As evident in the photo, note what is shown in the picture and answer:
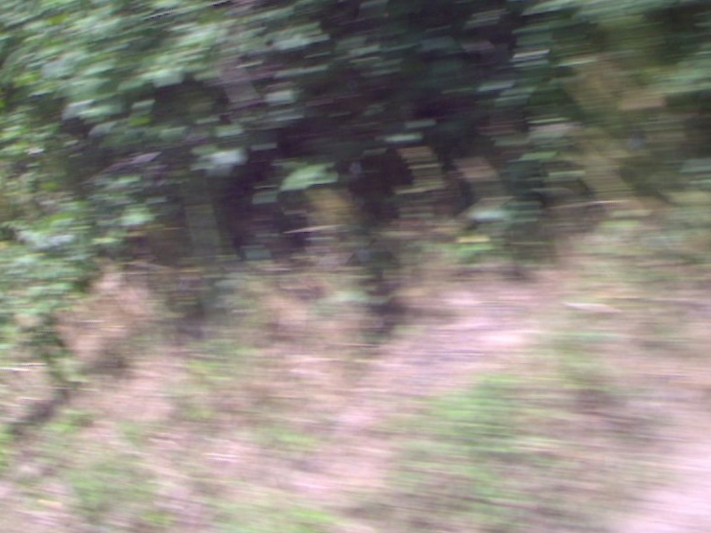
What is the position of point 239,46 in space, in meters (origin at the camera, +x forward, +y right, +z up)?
(3.45, -0.43, 0.78)

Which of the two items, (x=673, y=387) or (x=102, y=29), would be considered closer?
(x=673, y=387)

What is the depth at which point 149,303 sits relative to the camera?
4.15 metres

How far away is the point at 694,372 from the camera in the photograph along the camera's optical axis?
101 inches

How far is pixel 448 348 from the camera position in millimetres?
3165

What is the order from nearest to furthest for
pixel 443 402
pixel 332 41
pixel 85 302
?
pixel 443 402
pixel 332 41
pixel 85 302

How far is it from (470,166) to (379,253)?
502mm

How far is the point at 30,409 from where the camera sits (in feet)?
12.3

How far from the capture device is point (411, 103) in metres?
3.58

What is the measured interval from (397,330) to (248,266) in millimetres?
662

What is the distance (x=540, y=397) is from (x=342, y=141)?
1.94m

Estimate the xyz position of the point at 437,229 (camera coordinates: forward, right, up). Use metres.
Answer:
(3.67, 0.31, 0.14)

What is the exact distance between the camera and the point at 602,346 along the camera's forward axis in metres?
2.54

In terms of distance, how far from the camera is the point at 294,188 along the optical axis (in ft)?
13.7

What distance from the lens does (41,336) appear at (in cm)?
366

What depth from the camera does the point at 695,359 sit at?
258 centimetres

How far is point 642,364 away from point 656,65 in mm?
912

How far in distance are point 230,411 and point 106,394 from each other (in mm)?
676

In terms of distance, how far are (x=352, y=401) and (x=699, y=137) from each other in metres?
1.43

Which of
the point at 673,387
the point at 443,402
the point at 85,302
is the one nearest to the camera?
the point at 673,387

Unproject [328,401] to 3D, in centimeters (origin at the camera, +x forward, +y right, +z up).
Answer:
(309, -9, -43)

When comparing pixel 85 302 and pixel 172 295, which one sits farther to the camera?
pixel 172 295
